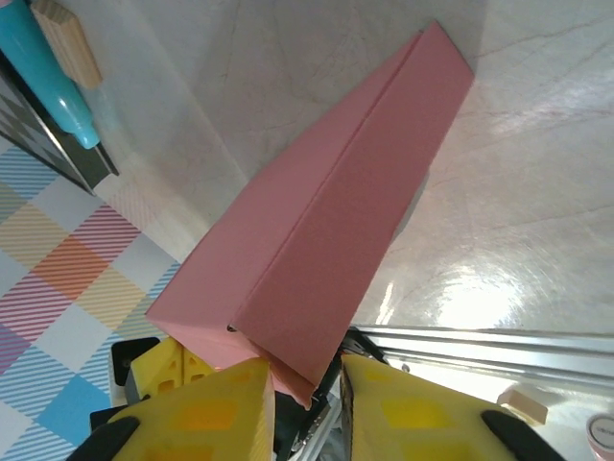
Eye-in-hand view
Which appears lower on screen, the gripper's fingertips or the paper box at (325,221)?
the gripper's fingertips
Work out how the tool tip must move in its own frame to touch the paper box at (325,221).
right: 0.5 cm / up: 2.9 cm / forward: 2.6 cm
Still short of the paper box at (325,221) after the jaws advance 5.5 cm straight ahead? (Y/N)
N
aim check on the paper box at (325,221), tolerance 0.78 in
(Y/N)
N
